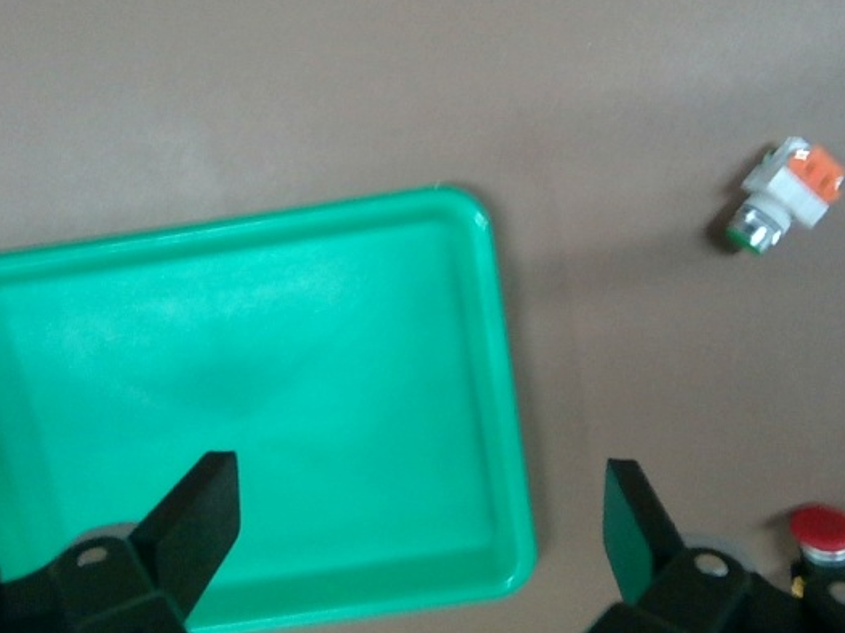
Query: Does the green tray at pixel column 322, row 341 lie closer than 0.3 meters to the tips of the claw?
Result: yep
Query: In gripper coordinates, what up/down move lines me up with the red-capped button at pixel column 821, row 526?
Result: down by 0.124 meters
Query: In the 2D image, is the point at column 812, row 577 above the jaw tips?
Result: nope
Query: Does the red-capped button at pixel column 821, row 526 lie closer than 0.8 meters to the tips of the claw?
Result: yep
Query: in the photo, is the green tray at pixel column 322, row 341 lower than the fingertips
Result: nope
